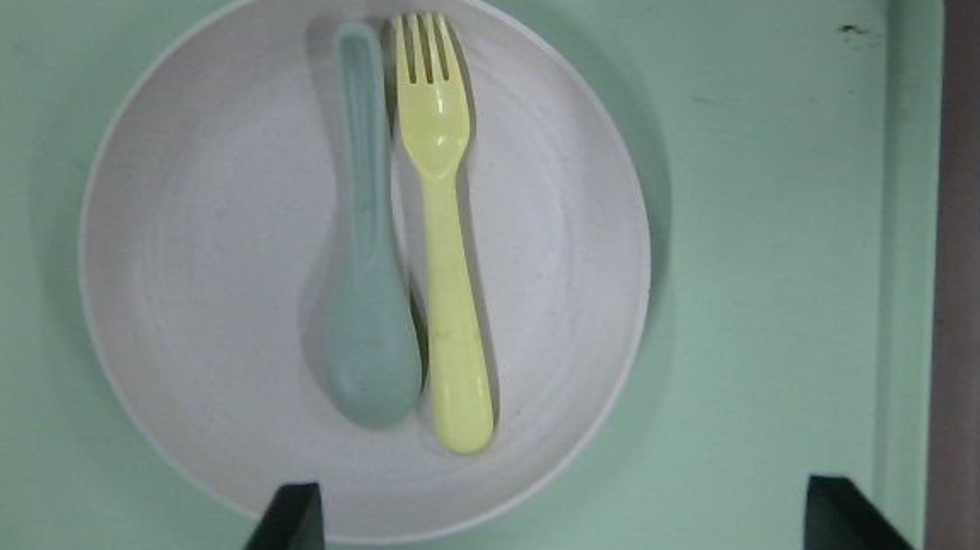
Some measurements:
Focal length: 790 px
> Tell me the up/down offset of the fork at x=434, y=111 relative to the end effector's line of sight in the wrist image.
8.2 centimeters up
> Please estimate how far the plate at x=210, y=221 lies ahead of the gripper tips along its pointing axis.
13.6 centimeters
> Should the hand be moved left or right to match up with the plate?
Left
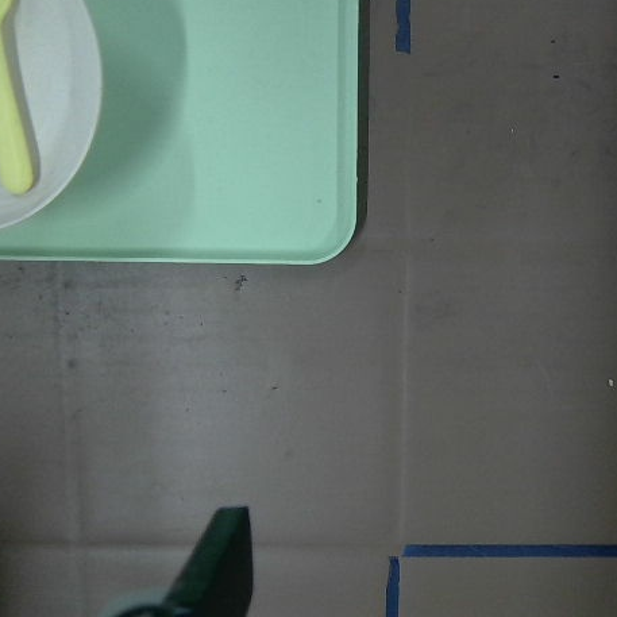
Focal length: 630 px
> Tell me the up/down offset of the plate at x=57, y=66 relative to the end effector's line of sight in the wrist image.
18.4 centimeters up
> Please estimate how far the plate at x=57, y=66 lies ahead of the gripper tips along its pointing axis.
27.9 centimeters
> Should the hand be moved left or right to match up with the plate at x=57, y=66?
Left
